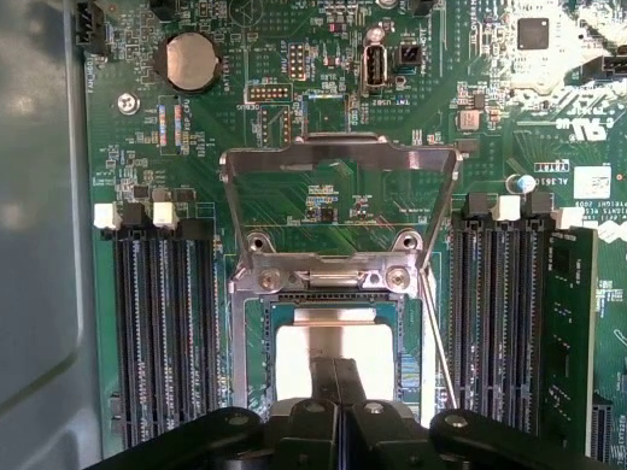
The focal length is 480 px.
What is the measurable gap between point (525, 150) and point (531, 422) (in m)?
0.102

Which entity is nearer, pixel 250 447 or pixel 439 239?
pixel 250 447

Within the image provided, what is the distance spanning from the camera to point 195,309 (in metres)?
0.178

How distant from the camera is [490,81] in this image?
172mm

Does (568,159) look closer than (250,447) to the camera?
No

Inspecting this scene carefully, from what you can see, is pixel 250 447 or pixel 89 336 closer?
pixel 250 447

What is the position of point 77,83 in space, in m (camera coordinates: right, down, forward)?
(-0.086, -0.055, 0.169)

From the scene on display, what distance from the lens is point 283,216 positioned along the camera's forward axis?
0.580ft

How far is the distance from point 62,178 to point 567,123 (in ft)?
0.596

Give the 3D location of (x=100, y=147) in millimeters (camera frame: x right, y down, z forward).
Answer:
(-80, -33, 174)

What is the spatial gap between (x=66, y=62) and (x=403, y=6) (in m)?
0.122

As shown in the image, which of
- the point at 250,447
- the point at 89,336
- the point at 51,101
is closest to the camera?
the point at 250,447

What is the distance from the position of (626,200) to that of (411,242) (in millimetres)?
80

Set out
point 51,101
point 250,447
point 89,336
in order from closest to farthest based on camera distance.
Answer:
point 250,447, point 51,101, point 89,336

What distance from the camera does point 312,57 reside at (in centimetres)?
17.1

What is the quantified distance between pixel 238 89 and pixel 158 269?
0.073m

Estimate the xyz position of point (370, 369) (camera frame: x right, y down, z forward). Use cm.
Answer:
(2.1, 4.9, 17.4)

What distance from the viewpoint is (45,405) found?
151mm

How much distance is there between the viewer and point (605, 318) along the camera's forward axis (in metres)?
0.181

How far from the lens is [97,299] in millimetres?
178

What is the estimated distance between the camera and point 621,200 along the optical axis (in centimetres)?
17.6

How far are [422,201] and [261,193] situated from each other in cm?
6.0

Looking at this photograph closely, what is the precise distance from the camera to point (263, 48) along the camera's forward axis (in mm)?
171
